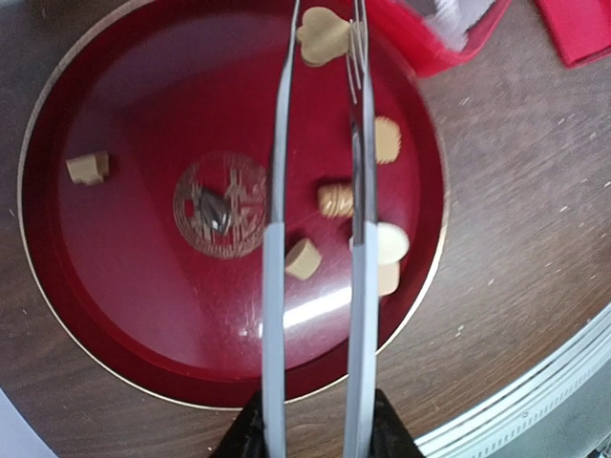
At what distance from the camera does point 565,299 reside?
295 millimetres

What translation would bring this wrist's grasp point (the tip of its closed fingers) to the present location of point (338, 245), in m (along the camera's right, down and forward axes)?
(0.016, -0.048, 0.133)

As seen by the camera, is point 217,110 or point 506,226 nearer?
point 217,110

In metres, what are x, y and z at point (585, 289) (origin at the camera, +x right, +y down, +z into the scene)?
(0.341, 0.064, 0.301)

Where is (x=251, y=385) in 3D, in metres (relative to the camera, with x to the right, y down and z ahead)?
(-0.050, 0.117, 0.236)

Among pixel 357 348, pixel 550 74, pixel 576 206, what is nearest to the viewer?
pixel 357 348

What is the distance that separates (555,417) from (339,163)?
50.8cm

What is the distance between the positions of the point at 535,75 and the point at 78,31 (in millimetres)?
392

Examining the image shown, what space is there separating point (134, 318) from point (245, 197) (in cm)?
12.6

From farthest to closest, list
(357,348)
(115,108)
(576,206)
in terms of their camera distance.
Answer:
(576,206)
(115,108)
(357,348)

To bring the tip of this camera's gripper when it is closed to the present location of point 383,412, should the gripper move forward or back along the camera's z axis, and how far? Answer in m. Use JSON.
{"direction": "back", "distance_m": 0.017}

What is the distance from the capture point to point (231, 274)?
0.22 metres

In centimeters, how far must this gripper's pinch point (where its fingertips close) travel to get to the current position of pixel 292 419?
20.1

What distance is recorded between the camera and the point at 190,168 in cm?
19.8

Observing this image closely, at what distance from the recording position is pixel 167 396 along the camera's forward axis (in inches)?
8.15

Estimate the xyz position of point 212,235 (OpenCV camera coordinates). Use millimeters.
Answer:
(-68, -2, 210)

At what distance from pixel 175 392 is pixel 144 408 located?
0.201 feet

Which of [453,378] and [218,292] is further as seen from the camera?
[453,378]

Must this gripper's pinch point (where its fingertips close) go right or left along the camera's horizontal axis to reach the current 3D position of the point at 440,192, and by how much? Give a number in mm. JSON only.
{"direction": "right", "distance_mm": 87}

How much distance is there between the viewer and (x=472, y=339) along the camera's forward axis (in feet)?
0.91

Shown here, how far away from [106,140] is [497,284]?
34.5 centimetres

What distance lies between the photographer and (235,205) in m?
0.21

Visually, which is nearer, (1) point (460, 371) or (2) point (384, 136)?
(2) point (384, 136)

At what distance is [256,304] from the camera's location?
22.8 centimetres

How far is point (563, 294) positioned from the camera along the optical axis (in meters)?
0.29

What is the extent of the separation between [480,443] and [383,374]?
0.22m

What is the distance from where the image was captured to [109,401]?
0.746 feet
